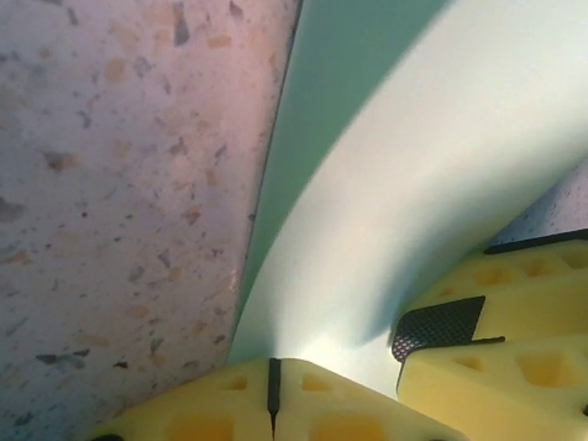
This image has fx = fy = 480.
the sheet seen at x=429, y=134 distance from lens: 103 mm
farther from camera (the point at x=83, y=230 vs the point at x=554, y=357): The point at x=554, y=357
nearer of the point at x=33, y=266 and the point at x=471, y=384: The point at x=33, y=266
the point at x=439, y=271 or the point at x=360, y=272 in front: The point at x=360, y=272
